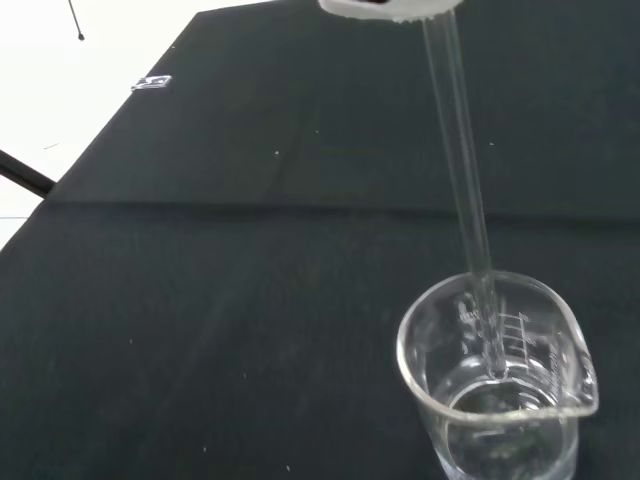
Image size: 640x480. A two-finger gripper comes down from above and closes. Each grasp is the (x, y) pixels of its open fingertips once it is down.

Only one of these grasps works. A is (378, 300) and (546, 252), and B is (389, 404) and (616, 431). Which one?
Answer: B

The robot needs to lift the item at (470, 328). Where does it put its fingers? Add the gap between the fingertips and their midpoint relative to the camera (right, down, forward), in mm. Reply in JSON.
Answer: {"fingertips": [[383, 390], [611, 366]], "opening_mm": 90, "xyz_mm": [69, 56, 250]}

